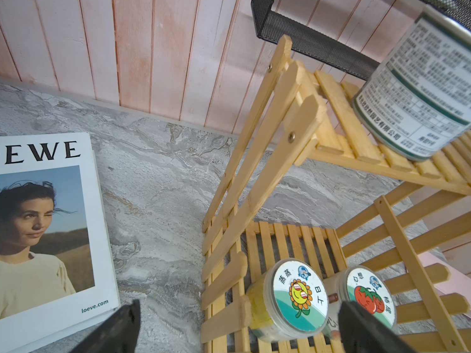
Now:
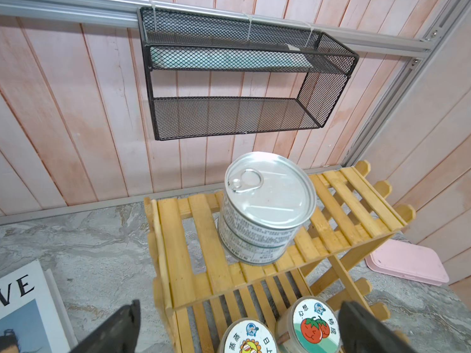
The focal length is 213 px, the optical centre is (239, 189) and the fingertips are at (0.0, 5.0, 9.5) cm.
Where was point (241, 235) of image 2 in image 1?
[425, 88]
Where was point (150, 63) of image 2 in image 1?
out of view
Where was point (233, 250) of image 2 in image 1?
[383, 124]
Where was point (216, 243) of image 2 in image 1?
[354, 117]
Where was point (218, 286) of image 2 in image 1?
[363, 151]
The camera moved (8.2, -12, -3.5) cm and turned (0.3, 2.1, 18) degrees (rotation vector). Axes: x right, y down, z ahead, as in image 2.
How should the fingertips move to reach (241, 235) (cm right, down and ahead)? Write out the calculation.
Match in image 1: (425, 88)
Lens distortion: small
With the camera's turn undone = (425, 88) rotated by (-0.3, -2.1, -18) degrees = (373, 42)
Disparity in y = 42 - 235 = -193 px
Pixels from centre = 42 - 189 = -147 px
Depth = (focal length * move down - pixels from centre * move ahead) / disparity = (213 * (-12) - (-147) * (-3.5)) / (-193) = (-2556 - 514.5) / (-193) = -3070.5 / (-193) = 15.9 cm
Right of the camera: about 0.2 cm
Down from the camera: about 3.2 cm
Offset = (right, down, depth) - fingertips = (0.2, 3.2, 15.9) - (0.0, 5.0, 9.5) = (0.2, -1.8, 6.4) cm
Would the fingertips close on that exact spot? no
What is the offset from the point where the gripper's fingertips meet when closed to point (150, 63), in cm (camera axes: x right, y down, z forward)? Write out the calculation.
Match in image 1: out of view, so can't triangulate
Depth by eye: about 24.8 cm
Right of the camera: about -10.4 cm
Down from the camera: about -13.8 cm
Offset = (right, down, depth) - fingertips = (-10.4, -13.8, 24.8) - (0.0, 5.0, 9.5) = (-10.4, -18.8, 15.3) cm
Would the fingertips close on that exact spot? no
